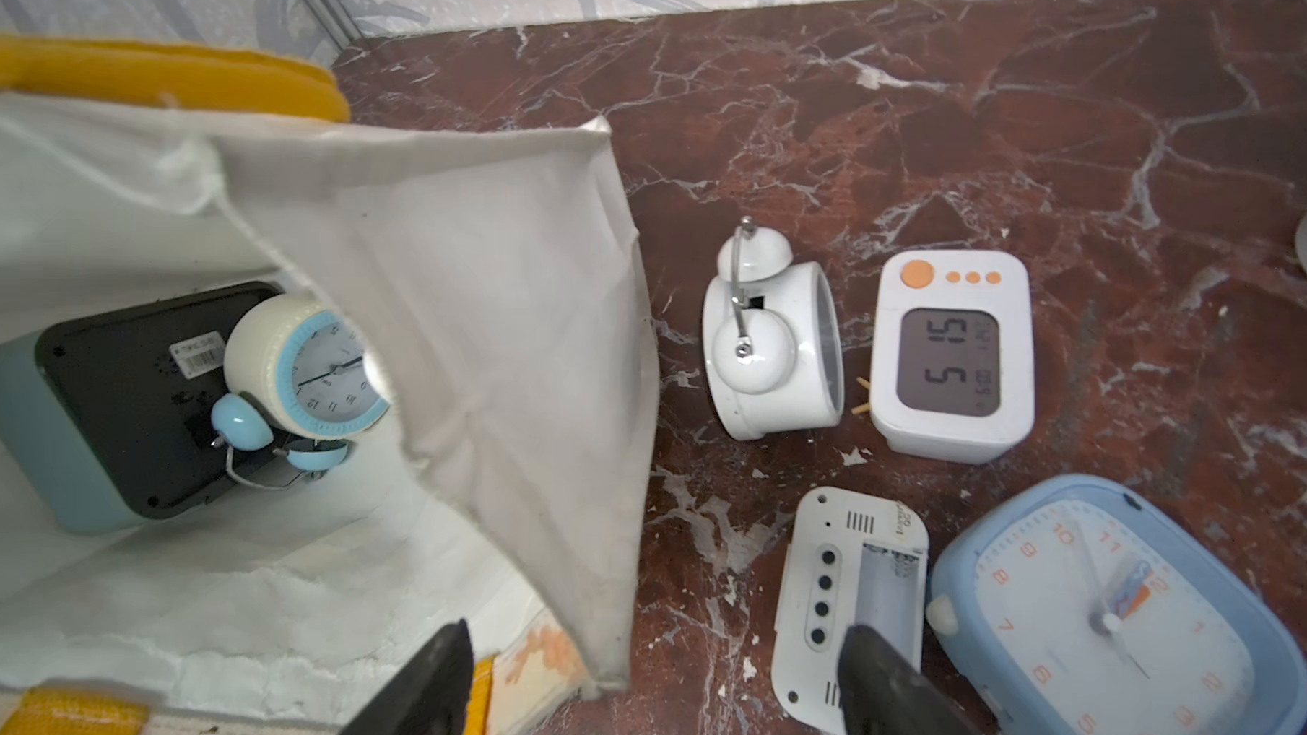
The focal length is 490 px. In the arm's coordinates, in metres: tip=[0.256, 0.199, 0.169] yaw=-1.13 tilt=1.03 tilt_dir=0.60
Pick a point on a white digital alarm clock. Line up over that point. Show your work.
White digital alarm clock: at (953, 315)
Where the gripper would land: (743, 667)
Error right in the image: about 0.120 m
Error up in the image: about 0.141 m
Image right, in the arm's axes = (cos(yaw), sin(yaw)) = (cos(-1.13), sin(-1.13)) = (0.427, -0.904)
Image up, in the arm's axes = (-sin(yaw), cos(yaw)) = (0.904, 0.427)
Move = error right * image right + error up * image up = 0.120 * (0.427, -0.904) + 0.141 * (0.904, 0.427) = (0.179, -0.048) m
New position = tip + move = (0.256, 0.199) + (0.179, -0.048) = (0.435, 0.151) m
Length of the move = sqrt(0.179^2 + (-0.048)^2) = 0.185 m
Lined up before moving (within 0.02 m)? 0.185 >= 0.02, so no
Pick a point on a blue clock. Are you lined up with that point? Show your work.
Blue clock: at (1136, 669)
Where the gripper would land: (743, 667)
Error right in the image: about 0.140 m
Error up in the image: about -0.002 m
Image right, in the arm's axes = (cos(yaw), sin(yaw)) = (cos(-1.13), sin(-1.13)) = (0.427, -0.904)
Image up, in the arm's axes = (-sin(yaw), cos(yaw)) = (0.904, 0.427)
Move = error right * image right + error up * image up = 0.140 * (0.427, -0.904) + (-0.002) * (0.904, 0.427) = (0.058, -0.127) m
New position = tip + move = (0.256, 0.199) + (0.058, -0.127) = (0.314, 0.072) m
Length of the move = sqrt(0.058^2 + (-0.127)^2) = 0.140 m
Lined up (within 0.02 m)? 0.140 >= 0.02, so no
